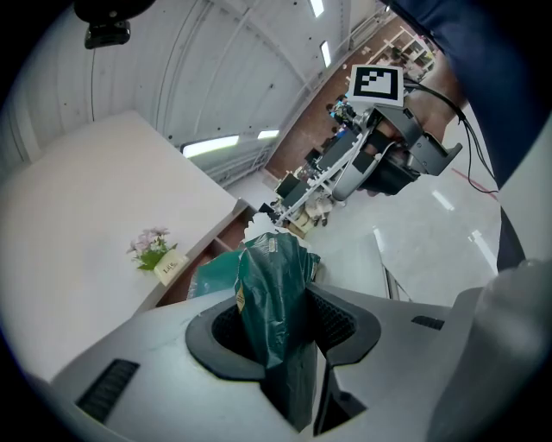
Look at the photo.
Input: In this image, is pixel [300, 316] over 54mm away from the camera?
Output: yes
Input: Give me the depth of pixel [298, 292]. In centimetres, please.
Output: 8.9cm
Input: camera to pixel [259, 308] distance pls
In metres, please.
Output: 0.075m
